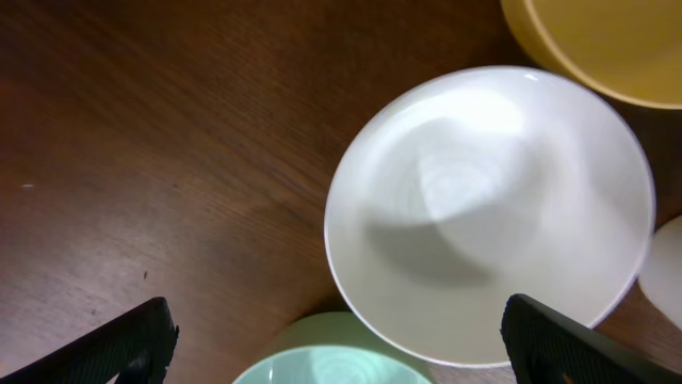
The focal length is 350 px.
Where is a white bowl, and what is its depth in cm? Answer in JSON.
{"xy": [491, 197], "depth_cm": 17.1}
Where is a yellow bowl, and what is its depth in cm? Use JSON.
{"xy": [604, 42], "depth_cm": 15.3}
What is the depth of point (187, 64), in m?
0.172
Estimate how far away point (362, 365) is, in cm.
20.3
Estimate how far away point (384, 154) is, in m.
0.169
